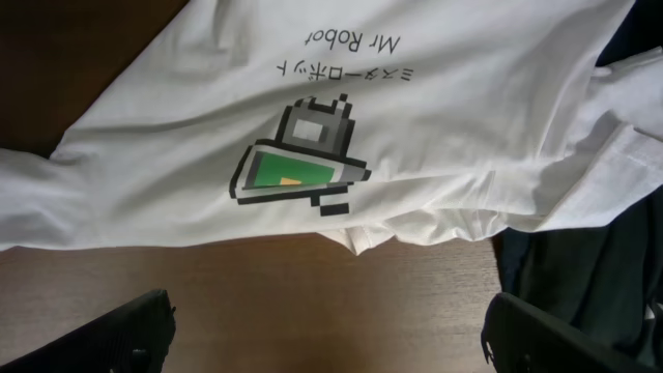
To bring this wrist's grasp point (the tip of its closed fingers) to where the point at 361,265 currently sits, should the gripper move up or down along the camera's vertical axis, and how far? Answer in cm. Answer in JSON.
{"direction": "down", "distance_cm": 4.7}

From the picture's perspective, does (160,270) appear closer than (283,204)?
No

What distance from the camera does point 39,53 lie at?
307 millimetres

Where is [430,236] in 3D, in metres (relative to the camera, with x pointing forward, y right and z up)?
(0.324, 0.098, -0.050)

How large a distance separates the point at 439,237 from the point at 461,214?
0.030 metres

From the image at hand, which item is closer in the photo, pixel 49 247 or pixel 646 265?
pixel 646 265

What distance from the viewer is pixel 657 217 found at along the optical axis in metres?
0.278

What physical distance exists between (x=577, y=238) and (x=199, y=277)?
1.175 ft

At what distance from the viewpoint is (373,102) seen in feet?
0.927

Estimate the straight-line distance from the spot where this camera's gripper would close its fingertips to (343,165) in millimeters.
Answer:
194

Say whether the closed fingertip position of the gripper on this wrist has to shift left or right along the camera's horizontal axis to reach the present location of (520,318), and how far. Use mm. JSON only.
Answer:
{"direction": "right", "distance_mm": 46}

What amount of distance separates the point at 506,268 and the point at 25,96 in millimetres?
491

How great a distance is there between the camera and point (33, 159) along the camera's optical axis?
0.324 metres

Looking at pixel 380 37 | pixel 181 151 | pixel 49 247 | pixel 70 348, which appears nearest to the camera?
pixel 70 348

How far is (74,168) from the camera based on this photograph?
1.065 ft

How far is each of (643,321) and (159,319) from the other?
413mm

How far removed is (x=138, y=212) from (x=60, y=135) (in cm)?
11.1

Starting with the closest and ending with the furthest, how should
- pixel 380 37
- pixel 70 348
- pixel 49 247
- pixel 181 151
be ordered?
pixel 70 348 < pixel 380 37 < pixel 181 151 < pixel 49 247

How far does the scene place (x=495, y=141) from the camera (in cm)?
27.5

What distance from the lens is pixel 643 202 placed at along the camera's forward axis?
0.278 m

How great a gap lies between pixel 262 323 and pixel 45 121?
0.292 meters

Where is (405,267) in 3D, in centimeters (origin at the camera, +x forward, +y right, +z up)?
(34.2, 7.8, -8.4)

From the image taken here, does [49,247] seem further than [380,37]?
Yes

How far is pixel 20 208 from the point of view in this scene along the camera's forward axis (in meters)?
0.331

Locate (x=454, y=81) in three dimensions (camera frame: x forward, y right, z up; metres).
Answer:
(0.275, 0.103, 0.085)

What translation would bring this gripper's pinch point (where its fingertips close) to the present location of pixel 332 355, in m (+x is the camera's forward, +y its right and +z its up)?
(0.267, 0.004, -0.150)

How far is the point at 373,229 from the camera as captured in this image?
0.318m
